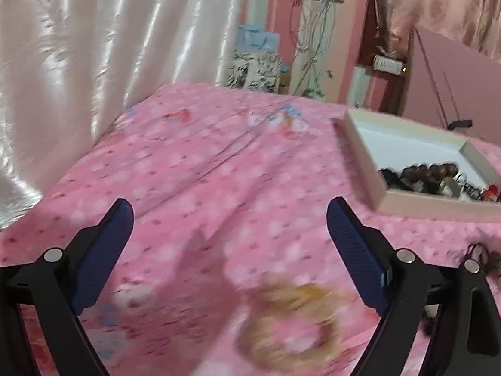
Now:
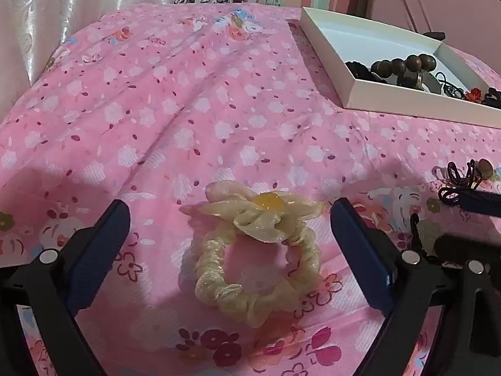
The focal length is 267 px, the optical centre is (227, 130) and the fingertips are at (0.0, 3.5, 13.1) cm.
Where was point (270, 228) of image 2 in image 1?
[307, 311]
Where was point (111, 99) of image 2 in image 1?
[183, 188]
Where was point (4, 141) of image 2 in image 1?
[74, 202]
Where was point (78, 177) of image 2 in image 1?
[155, 253]
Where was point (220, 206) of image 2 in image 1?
[272, 293]
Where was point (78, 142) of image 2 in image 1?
[158, 225]
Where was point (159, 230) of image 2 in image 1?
[222, 306]
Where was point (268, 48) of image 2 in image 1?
[315, 150]
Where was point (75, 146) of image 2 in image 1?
[154, 228]
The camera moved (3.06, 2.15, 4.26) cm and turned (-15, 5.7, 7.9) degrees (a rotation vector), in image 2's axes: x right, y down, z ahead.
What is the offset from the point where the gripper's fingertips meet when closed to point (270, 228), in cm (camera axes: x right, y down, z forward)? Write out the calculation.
In image 1: (307, 311)
Lens distortion: too large to triangulate
Depth by eye: about 11.5 cm
Right of the camera: about 1.9 cm
Down from the camera: about 4.5 cm
From the fingertips = (right, down, depth) - fingertips = (1.9, 4.5, 11.5) - (0.0, 3.5, 13.1) = (1.9, 1.0, -1.6) cm
If I closed now, would that point be between the fingertips? yes
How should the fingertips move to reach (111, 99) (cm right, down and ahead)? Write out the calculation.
In image 1: (183, 188)
Lens distortion: too large to triangulate
Depth by eye: about 18.1 cm
Right of the camera: about -8.6 cm
Down from the camera: about -2.3 cm
From the fingertips = (right, down, depth) - fingertips = (-8.6, -2.3, 18.1) - (0.0, 3.5, 13.1) = (-8.6, -5.8, 5.0) cm
If I closed now, would that point be between the fingertips? no
